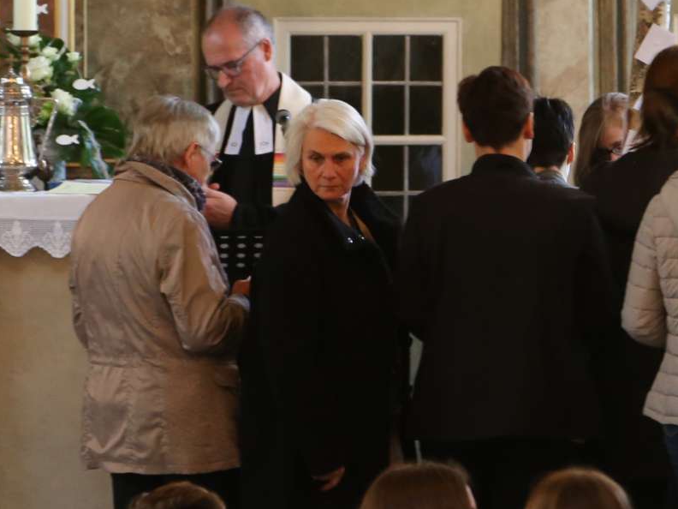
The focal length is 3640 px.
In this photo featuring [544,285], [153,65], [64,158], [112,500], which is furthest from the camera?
[153,65]

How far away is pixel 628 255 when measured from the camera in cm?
897

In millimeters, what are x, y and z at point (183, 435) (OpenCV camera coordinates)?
(-371, 433, 8727)

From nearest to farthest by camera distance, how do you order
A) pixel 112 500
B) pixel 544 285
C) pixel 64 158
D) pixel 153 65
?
pixel 544 285
pixel 112 500
pixel 64 158
pixel 153 65

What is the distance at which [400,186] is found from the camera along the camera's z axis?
1948 cm

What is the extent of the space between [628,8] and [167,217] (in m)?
10.9

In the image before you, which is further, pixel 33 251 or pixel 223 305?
pixel 33 251

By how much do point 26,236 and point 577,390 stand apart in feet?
7.83

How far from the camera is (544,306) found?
27.1 ft

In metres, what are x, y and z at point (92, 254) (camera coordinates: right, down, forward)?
(-0.59, 0.00, 8.70)

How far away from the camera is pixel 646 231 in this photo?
833cm

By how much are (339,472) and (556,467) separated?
0.53m

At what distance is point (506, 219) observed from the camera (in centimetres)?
826

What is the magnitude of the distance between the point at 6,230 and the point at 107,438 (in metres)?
1.50

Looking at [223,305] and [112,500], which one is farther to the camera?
[112,500]

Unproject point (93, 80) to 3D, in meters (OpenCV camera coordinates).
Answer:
(-1.11, -0.79, 16.59)

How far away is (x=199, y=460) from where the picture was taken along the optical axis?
8.76 meters

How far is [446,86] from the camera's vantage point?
19.4 meters

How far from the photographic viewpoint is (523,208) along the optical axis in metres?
8.27

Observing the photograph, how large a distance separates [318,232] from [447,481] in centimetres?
202

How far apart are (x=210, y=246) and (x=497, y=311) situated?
32.4 inches

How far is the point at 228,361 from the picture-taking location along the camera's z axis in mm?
8878

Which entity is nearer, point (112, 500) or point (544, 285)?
point (544, 285)
